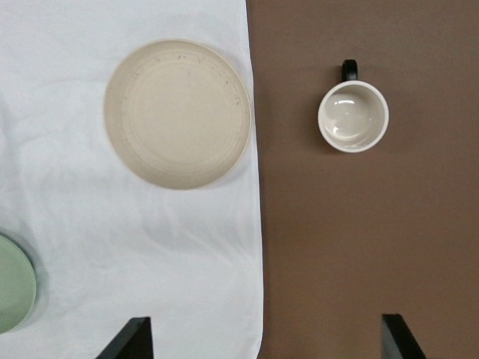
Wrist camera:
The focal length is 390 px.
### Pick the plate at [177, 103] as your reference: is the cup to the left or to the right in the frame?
right

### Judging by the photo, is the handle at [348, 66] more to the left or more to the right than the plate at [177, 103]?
right

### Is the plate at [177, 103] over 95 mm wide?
Yes

